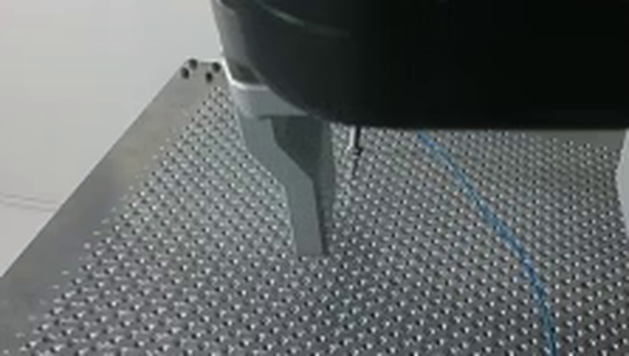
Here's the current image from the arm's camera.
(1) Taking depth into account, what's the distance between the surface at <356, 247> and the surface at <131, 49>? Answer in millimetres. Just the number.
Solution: 1040
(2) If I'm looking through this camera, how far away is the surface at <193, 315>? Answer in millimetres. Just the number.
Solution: 744
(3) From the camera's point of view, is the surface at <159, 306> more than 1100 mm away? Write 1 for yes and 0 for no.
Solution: 0
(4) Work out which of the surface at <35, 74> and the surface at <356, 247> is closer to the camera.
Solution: surface at <356, 247>
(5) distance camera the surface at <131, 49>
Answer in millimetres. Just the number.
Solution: 1736
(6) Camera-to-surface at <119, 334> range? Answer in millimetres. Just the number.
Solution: 722
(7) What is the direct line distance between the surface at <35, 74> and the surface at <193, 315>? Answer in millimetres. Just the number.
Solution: 1216
